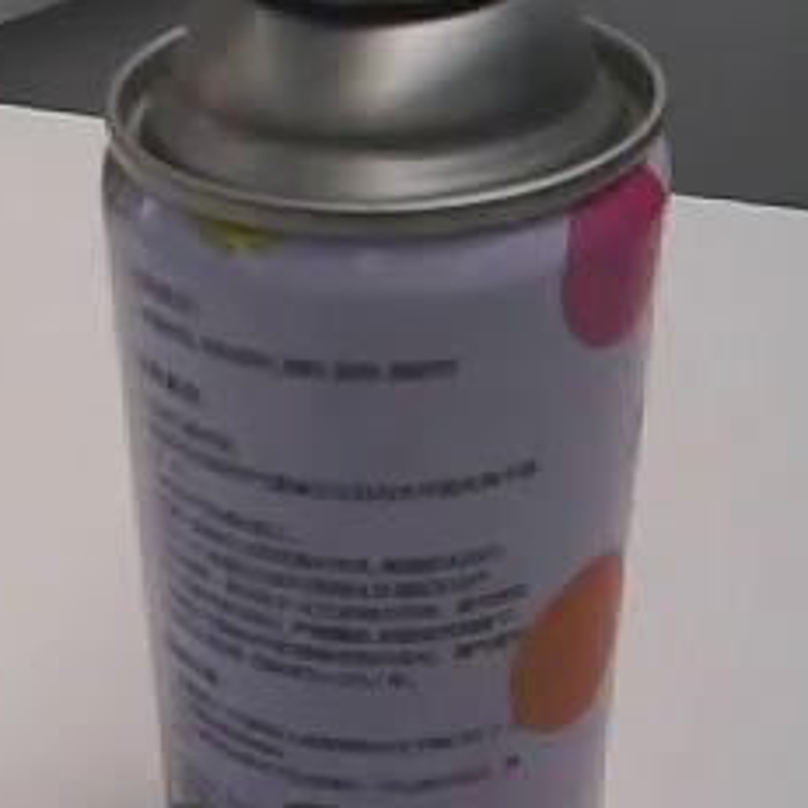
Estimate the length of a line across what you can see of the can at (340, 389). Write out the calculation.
Real size ≈ 5.6 cm
Endpoints: (125, 367), (640, 422)
Apparent size = sqrt((640 - 125)^2 + (422 - 367)^2) = 518 px
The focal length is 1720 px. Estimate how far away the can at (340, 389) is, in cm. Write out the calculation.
Distance from the camera = focal length * real size / apparent size = 1720 * 5.6 / 518 = 18.6 cm
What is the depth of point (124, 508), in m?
0.350
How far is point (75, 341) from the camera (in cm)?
40.6
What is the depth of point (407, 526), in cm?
17.8
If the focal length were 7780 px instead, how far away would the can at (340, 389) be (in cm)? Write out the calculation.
Distance from the camera = focal length * real size / apparent size = 7780 * 5.6 / 518 = 84.1 cm
